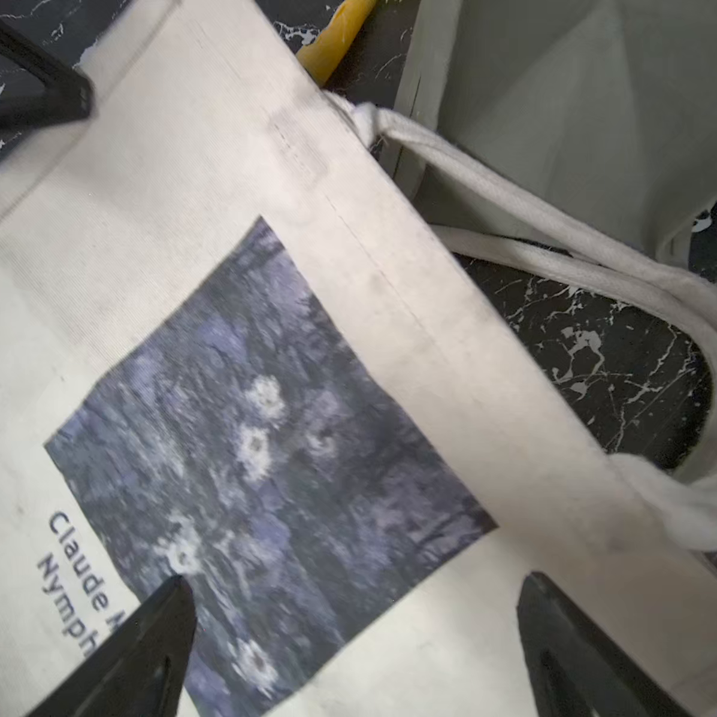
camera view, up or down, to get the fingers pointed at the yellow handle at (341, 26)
up
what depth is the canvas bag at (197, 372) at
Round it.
0.17 metres
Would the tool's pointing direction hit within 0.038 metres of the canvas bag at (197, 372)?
no
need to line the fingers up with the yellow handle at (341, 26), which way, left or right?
left
